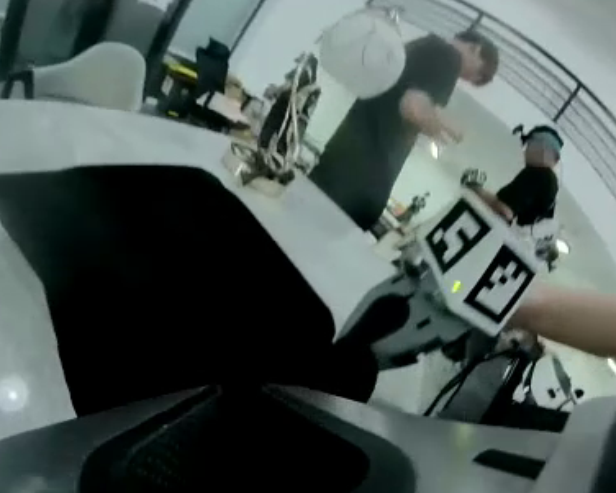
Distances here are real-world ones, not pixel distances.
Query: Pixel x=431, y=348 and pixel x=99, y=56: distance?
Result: 124.8 centimeters.
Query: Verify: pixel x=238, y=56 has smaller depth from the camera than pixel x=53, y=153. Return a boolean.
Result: False
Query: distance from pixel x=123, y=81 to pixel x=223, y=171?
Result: 74.4 centimeters.
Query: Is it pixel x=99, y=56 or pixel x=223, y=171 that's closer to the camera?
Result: Pixel x=223, y=171.
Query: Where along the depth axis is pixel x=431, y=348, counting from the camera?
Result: 20.4 centimeters.
